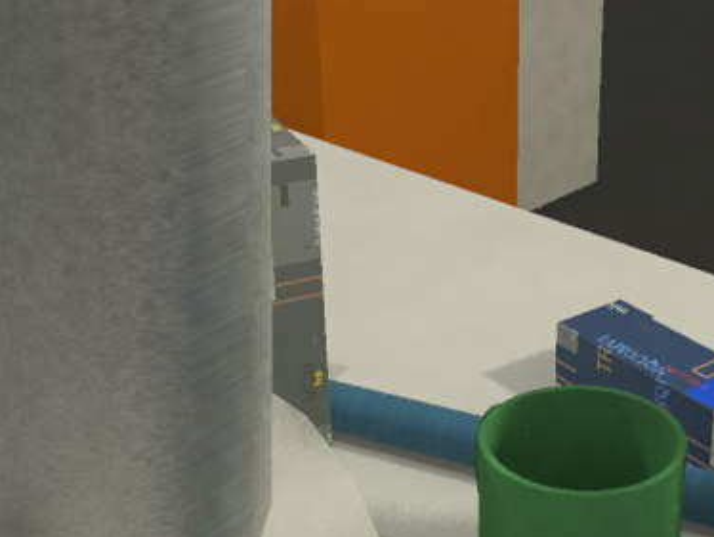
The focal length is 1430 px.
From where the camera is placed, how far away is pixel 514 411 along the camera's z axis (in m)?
0.546

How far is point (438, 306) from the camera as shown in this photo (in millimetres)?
859

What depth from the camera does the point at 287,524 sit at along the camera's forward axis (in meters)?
0.388

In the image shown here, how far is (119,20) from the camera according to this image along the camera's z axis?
0.927ft

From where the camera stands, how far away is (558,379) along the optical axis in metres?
0.766
